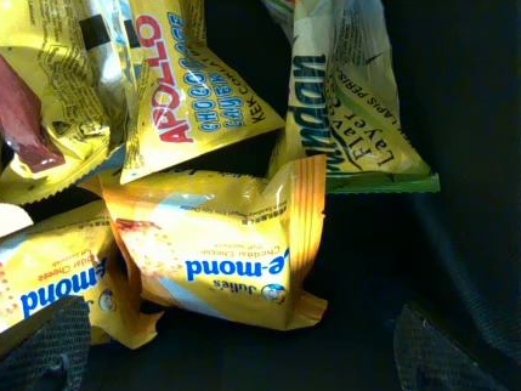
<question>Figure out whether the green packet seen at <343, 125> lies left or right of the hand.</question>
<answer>right</answer>
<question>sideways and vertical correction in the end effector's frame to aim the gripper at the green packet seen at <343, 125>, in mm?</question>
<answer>31 right and 36 up</answer>
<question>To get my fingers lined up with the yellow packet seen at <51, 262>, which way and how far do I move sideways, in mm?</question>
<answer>64 left</answer>
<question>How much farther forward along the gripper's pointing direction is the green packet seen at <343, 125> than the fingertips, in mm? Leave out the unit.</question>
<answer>39</answer>
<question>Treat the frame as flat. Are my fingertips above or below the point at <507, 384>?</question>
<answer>above</answer>
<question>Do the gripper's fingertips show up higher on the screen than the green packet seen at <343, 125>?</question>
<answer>no</answer>
